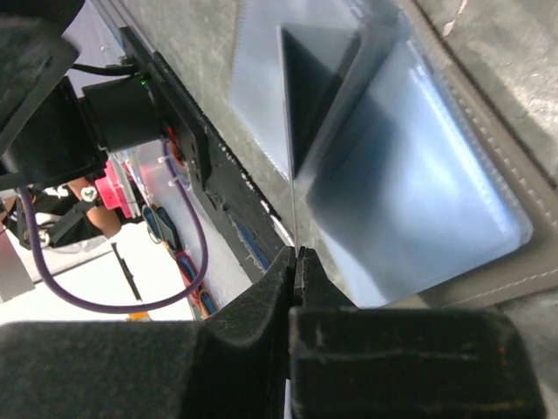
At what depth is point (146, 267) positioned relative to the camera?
2.87m

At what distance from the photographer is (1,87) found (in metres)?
0.12

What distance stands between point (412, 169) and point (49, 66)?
11.3 centimetres

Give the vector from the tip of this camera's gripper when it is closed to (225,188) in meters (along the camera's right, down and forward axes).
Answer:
(-0.053, -0.035, 0.174)

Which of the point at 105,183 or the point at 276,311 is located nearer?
the point at 276,311

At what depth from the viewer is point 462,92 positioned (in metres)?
0.09

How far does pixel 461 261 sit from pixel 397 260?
2.7cm

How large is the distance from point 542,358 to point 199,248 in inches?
19.42

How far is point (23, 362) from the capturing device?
0.111ft

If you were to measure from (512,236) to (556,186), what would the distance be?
0.62 inches

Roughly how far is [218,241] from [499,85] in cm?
35.5

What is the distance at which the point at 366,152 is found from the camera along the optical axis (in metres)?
0.12

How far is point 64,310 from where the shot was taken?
2941 mm

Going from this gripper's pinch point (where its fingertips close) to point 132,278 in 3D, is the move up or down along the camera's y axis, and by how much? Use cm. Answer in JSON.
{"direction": "down", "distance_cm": 48.4}

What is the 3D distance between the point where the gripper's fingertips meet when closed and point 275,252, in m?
0.13

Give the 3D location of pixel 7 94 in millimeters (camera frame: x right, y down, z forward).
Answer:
(-83, -35, 123)

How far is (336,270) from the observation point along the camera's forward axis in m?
0.20

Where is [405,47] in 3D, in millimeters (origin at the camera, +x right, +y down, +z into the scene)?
(34, -43, 97)

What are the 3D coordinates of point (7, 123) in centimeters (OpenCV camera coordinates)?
(-8.6, -2.7, 12.8)

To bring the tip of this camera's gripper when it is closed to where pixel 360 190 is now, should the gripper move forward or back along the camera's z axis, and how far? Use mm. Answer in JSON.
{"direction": "back", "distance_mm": 18}

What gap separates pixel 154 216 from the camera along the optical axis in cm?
75.1

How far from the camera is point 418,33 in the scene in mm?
99

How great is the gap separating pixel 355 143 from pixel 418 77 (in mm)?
35

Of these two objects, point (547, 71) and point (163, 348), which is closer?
point (163, 348)

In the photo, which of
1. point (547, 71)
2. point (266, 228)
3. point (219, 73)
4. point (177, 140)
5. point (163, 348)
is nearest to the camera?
point (163, 348)

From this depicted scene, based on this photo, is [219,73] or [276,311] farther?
[219,73]

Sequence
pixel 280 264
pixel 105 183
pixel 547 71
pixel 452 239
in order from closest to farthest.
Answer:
pixel 547 71 → pixel 452 239 → pixel 280 264 → pixel 105 183
